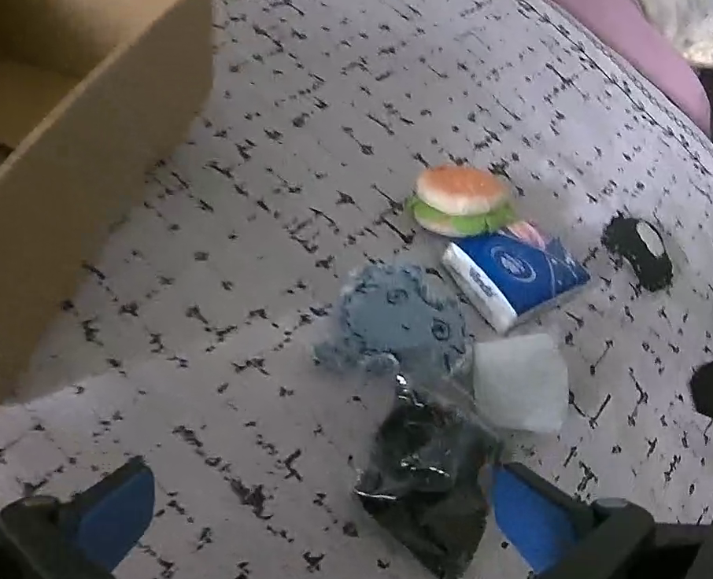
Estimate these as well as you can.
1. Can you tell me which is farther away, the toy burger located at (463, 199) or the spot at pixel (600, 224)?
spot at pixel (600, 224)
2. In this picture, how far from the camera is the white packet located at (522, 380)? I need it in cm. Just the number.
24.3
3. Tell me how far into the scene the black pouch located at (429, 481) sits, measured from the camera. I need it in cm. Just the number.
20.6
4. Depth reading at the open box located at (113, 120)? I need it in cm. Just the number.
20.3
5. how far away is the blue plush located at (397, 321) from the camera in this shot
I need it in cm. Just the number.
24.8
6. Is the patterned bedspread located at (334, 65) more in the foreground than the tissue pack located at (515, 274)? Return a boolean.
False
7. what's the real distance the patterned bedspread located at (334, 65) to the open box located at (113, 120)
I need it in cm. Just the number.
19.8
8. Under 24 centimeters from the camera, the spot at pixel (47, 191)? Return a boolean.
True
